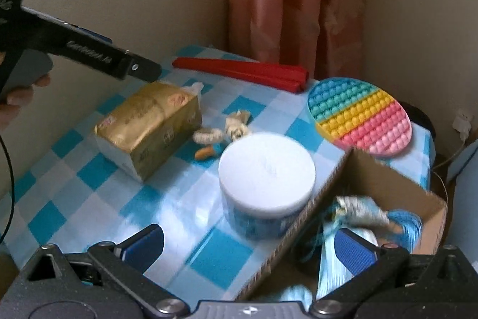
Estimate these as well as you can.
Input: I need the width of the white-lidded jar @ 266,171.
a) 3.4 cm b) 8.9 cm c) 5.5 cm
Output: b
Input: Is the white-lidded jar @ 266,171 or the box @ 143,132 the nearer one?
a) the box b) the white-lidded jar
Output: b
